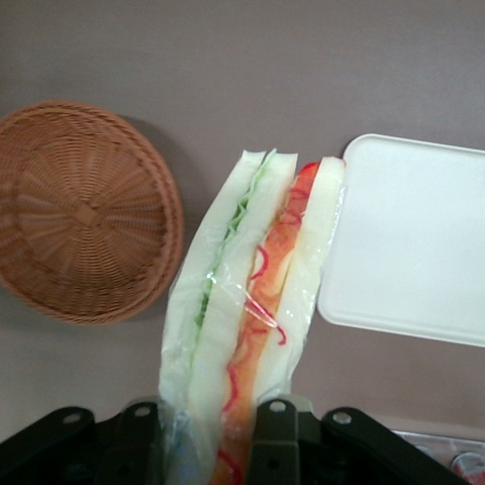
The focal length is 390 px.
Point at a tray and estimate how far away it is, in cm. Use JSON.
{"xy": [462, 248], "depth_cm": 53.6}
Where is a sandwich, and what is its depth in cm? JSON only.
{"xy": [250, 303], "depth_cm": 12.3}
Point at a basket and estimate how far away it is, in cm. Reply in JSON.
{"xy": [68, 206], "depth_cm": 55.0}
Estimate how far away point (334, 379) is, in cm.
60.3
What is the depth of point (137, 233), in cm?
55.3
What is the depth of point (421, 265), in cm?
54.6
